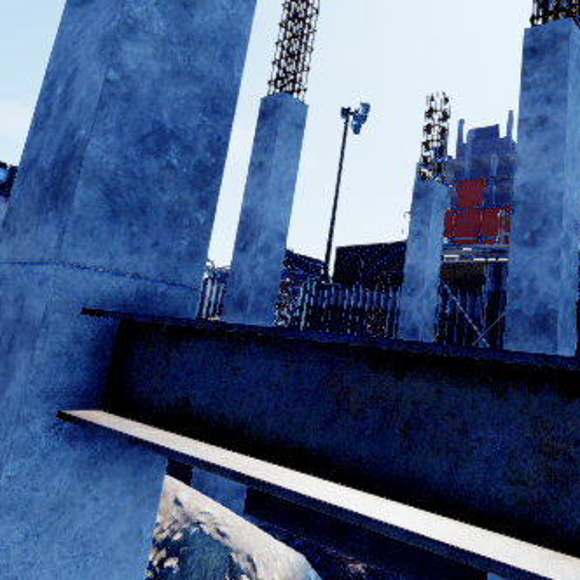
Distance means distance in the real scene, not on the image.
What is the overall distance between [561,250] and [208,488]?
626cm

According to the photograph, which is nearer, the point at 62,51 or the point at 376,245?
the point at 62,51

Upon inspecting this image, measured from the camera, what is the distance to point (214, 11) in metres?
2.53

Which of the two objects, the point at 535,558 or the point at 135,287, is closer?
the point at 535,558

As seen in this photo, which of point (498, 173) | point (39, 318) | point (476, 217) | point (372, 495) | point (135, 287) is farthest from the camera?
point (498, 173)

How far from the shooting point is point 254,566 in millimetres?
4828

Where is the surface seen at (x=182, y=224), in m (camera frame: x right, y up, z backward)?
(-0.44, 0.30, -2.49)

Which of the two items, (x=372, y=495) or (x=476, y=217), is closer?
(x=372, y=495)

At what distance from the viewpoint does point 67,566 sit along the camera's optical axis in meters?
2.28

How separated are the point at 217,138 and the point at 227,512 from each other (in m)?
3.69

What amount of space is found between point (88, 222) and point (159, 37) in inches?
32.8

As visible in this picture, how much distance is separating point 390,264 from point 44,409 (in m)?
29.1

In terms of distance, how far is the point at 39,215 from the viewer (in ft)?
7.75

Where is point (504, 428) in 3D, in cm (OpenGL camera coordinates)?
(45, -29, -116)

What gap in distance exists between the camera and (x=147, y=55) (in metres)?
2.33

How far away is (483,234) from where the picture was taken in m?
66.2

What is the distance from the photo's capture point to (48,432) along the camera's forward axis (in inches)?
86.4

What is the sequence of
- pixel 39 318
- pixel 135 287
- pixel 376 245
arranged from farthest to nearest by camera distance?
pixel 376 245 > pixel 135 287 > pixel 39 318

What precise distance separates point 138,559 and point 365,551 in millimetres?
7709

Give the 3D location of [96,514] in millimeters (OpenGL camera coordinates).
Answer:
(-669, -793, -2335)

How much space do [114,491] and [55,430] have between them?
35 cm

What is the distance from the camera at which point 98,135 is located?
2.22m

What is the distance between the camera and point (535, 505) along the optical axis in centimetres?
109
